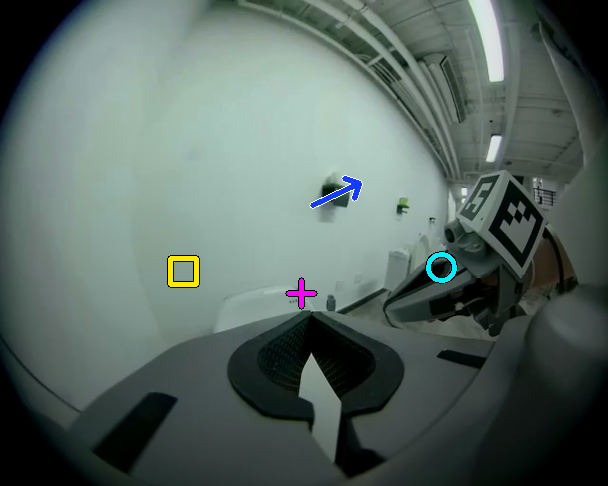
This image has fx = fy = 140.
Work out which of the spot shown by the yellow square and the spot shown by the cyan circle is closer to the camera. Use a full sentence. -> Looking at the spot shown by the yellow square and the spot shown by the cyan circle, what sits nearer the lens is the spot shown by the cyan circle.
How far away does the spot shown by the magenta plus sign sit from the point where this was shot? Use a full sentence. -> The distance from the camera to the spot shown by the magenta plus sign is 59.4 centimeters.
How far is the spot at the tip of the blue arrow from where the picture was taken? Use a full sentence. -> The distance from the camera to the spot at the tip of the blue arrow comes out to 108.9 centimeters.
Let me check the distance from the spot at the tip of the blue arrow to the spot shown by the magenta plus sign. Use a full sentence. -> The actual distance between the spot at the tip of the blue arrow and the spot shown by the magenta plus sign is close to 96.8 centimeters.
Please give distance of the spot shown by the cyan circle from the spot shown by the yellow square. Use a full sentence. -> From the spot shown by the cyan circle to the spot shown by the yellow square it is 87.9 centimeters.
